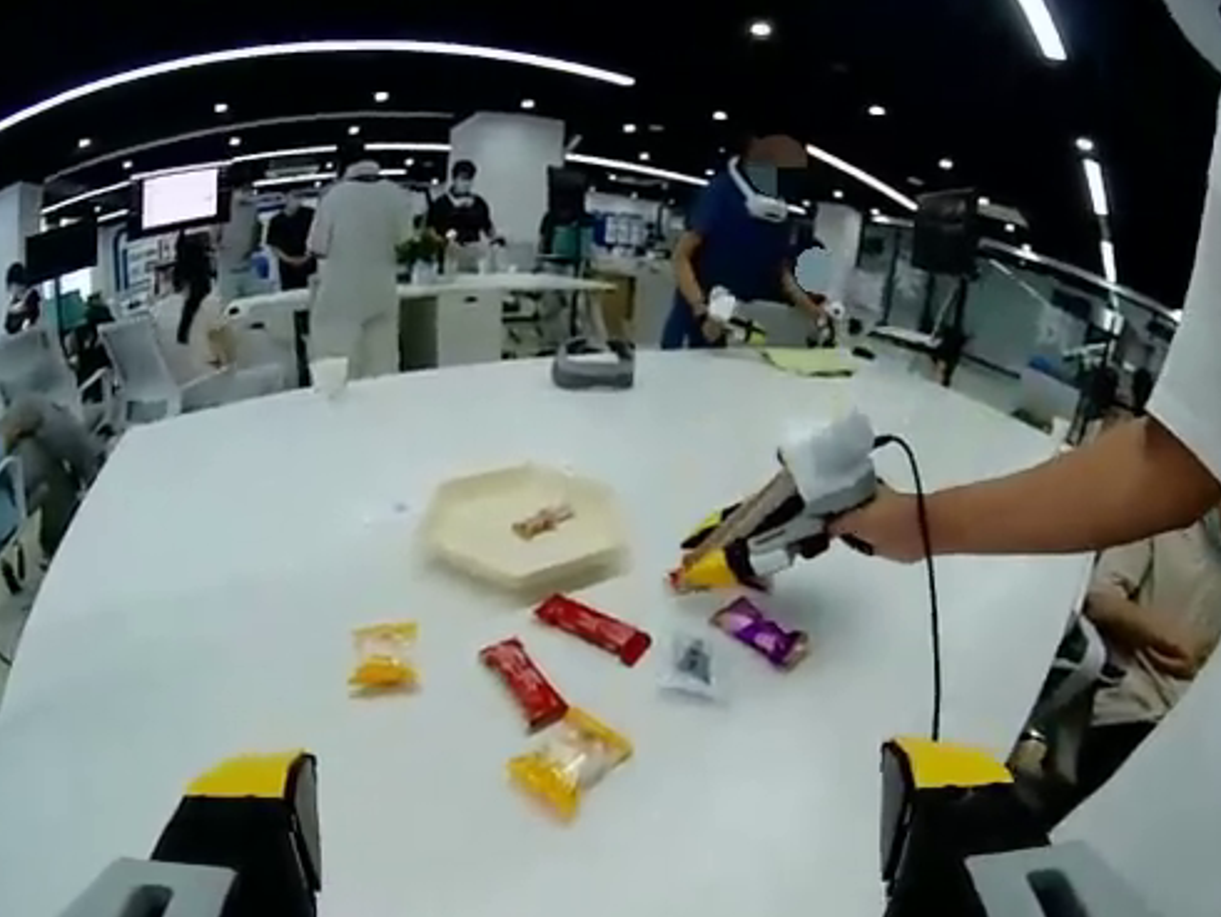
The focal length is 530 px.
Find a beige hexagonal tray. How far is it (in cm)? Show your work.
Position in the image: (467, 529)
Edge pixels: (426, 549), (619, 513)
Apparent span = √((619 - 426)² + (549 - 513)²) = 196 px
Actual span ≈ 20.4 cm
Depth = focal length × actual span / apparent span = 530 × 20.4 / 196 = 55.2 cm
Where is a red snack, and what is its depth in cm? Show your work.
Position in the image: (561, 611)
Edge pixels: (543, 601), (643, 652)
Apparent span = √((643 - 543)² + (652 - 601)²) = 112 px
Actual span ≈ 9.5 cm
Depth = focal length × actual span / apparent span = 530 × 9.5 / 112 = 45.0 cm
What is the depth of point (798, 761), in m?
0.32
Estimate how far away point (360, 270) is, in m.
2.00
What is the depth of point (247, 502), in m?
0.57
